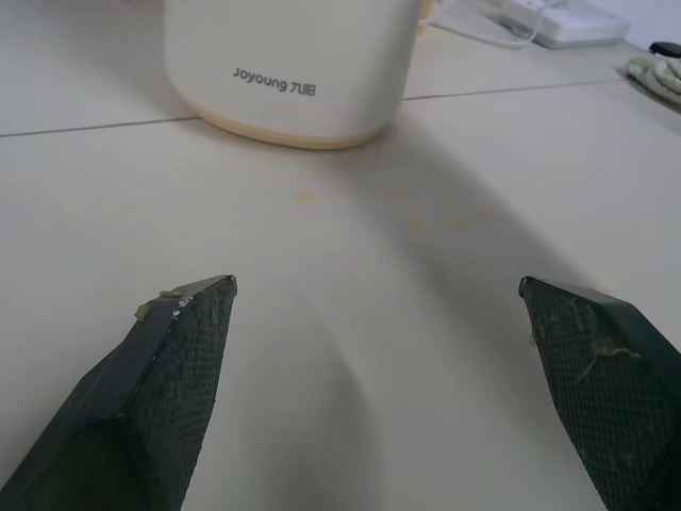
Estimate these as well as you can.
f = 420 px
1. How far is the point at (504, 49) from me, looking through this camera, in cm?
The point at (504, 49) sits 43.0 centimeters from the camera.
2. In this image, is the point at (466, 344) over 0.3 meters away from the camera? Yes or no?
No
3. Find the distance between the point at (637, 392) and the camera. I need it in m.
The point at (637, 392) sits 0.062 meters from the camera.
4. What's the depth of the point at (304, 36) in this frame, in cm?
Relative to the camera, the point at (304, 36) sits at a depth of 18.0 centimeters.
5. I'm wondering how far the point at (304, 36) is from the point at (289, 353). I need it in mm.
The segment joining the point at (289, 353) and the point at (304, 36) has a length of 135 millimeters.
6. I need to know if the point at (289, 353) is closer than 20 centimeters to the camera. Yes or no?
Yes
